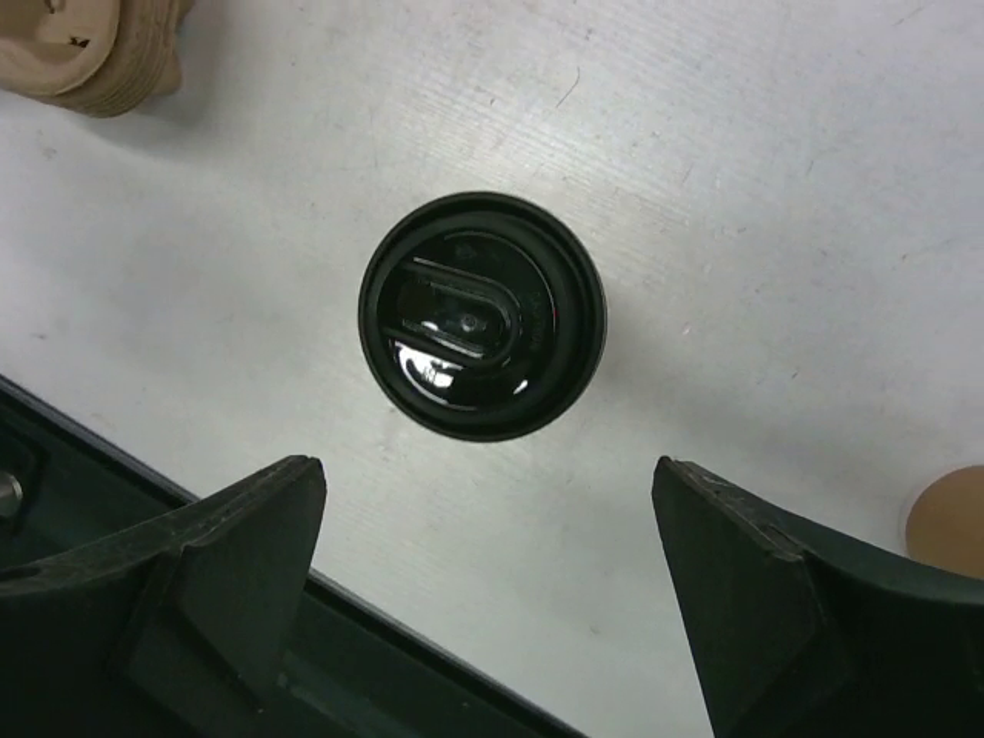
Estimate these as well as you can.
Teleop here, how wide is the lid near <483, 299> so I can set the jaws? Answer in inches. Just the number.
3.3
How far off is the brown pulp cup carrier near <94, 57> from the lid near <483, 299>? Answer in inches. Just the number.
7.9
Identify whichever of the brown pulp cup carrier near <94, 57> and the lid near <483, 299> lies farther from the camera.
brown pulp cup carrier
